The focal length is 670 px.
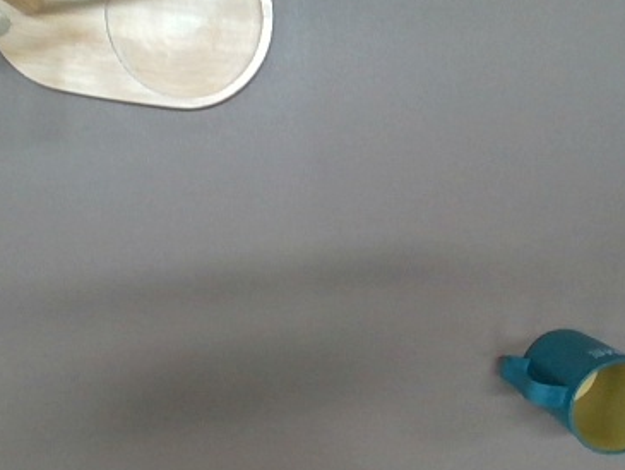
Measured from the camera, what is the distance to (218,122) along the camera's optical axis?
543 mm

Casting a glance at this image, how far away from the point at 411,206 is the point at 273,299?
142 millimetres

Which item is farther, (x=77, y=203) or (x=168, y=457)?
(x=168, y=457)

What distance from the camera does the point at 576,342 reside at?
57.3cm

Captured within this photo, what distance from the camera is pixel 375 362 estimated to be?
0.59 m

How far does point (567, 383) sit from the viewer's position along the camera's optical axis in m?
0.53

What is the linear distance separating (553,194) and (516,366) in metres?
0.15

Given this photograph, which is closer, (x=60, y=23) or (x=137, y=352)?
(x=60, y=23)

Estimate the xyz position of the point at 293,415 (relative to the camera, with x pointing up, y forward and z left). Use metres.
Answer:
(-0.163, 0.588, 0.017)

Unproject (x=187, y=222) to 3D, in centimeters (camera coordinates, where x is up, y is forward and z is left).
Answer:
(1.0, 55.1, 10.4)

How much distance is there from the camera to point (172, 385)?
1.864 ft

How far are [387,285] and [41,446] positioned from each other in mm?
338

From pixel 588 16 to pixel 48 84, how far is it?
0.44 m

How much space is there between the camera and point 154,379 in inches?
22.27

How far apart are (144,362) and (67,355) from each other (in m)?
0.07

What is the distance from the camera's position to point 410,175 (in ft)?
1.87

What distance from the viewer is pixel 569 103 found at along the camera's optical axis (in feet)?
1.91

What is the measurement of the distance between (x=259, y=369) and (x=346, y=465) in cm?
12.6

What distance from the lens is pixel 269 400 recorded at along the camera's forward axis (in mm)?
583

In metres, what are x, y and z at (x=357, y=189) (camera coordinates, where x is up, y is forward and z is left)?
(0.037, 0.566, -0.036)

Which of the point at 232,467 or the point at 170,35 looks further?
the point at 232,467
